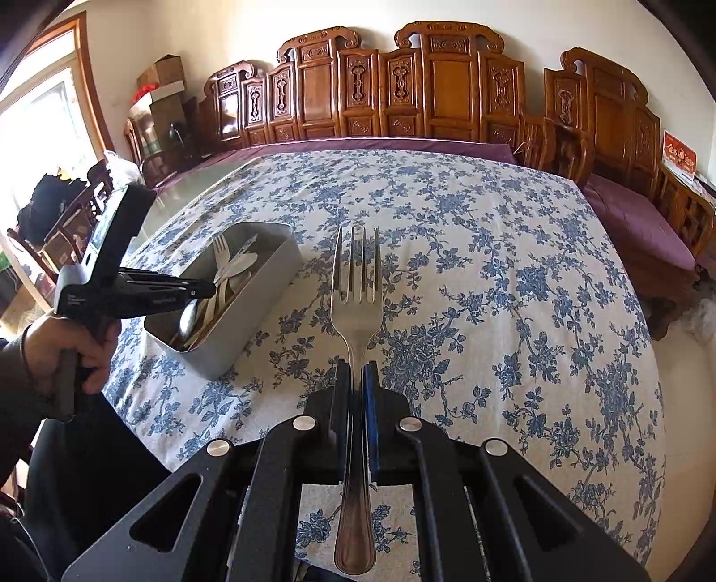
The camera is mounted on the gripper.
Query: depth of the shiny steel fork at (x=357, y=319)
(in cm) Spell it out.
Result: Fourteen centimetres.
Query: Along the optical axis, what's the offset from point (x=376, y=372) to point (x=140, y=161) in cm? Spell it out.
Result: One hundred nineteen centimetres.
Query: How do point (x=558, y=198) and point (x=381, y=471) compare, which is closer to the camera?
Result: Point (x=381, y=471).
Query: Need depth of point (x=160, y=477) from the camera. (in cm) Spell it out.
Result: Eighteen centimetres.
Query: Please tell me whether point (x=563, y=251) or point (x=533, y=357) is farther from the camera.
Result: Point (x=563, y=251).
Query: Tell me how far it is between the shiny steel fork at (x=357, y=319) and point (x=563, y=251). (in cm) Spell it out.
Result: Thirty-seven centimetres.
